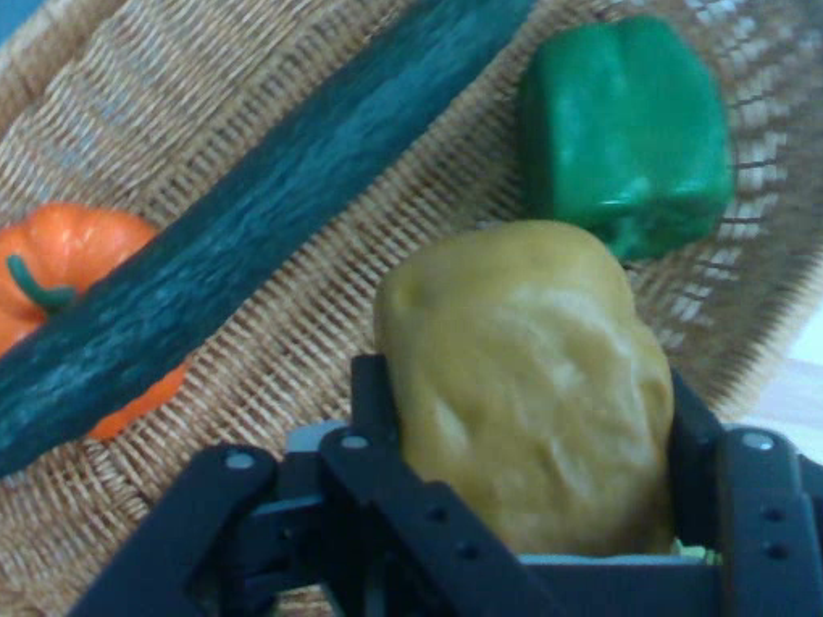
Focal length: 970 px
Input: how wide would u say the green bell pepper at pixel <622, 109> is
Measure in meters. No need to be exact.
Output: 0.07 meters
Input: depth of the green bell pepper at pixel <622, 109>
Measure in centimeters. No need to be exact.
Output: 33 centimeters
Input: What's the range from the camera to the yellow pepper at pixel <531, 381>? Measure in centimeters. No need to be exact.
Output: 15 centimeters
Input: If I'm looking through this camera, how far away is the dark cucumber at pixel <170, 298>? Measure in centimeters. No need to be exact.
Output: 29 centimeters
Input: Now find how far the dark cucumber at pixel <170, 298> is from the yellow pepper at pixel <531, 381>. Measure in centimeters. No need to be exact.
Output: 16 centimeters
